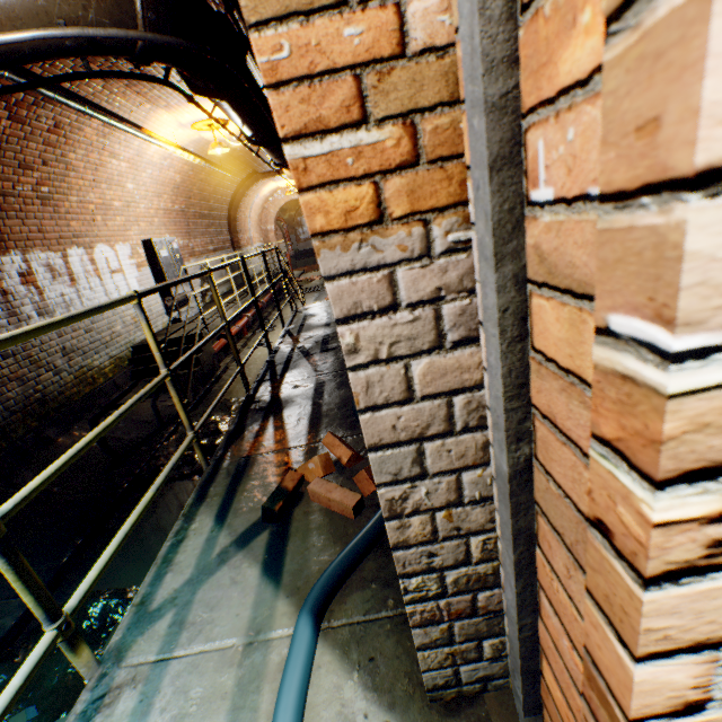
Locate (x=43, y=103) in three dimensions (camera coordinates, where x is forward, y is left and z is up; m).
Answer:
(4.61, 4.05, 3.29)

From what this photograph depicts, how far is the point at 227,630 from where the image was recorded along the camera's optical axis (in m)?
1.41

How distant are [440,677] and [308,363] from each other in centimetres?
328

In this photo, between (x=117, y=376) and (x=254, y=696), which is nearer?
(x=254, y=696)

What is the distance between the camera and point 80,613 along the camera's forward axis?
2672 millimetres

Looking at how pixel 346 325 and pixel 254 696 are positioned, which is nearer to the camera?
pixel 346 325

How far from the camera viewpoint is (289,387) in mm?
3562

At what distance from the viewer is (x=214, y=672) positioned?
1.28m

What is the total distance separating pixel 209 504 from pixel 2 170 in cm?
548

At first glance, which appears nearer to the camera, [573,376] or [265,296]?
[573,376]

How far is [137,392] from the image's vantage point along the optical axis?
6.28m

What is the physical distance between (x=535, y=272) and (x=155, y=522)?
13.9 feet

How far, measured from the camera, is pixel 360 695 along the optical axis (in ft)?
3.72

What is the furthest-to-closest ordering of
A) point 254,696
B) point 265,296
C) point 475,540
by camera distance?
point 265,296, point 254,696, point 475,540

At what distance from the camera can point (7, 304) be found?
15.3 feet

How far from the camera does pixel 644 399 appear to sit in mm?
285

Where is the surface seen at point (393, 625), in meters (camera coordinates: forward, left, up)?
(1.31, -0.12, -0.96)

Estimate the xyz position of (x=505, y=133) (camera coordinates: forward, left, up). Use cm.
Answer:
(44, -18, 27)

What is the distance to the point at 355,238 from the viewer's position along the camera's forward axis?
0.61 meters

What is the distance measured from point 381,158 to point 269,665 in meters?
1.59

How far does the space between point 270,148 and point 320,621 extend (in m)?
5.68

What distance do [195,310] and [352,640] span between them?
31.1 feet

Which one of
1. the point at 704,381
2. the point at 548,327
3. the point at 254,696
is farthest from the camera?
the point at 254,696
